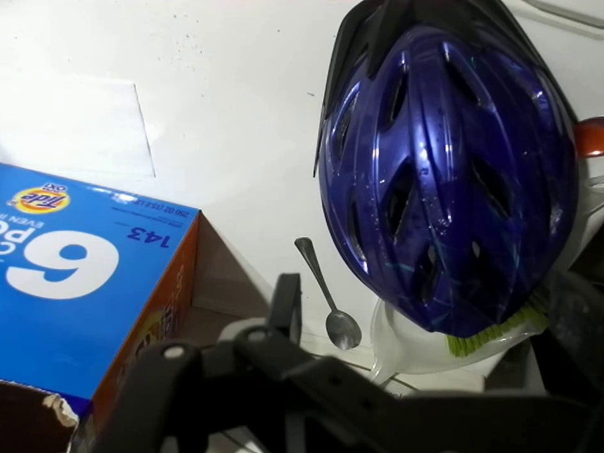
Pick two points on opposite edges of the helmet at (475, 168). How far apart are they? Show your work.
Actual size: about 19.7 cm
Edges: (315, 168), (576, 168)
Size in pixels = 576 - 315 = 261 px
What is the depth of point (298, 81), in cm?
42.3
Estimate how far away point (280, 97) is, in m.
0.43
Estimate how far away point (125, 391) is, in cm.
9.4
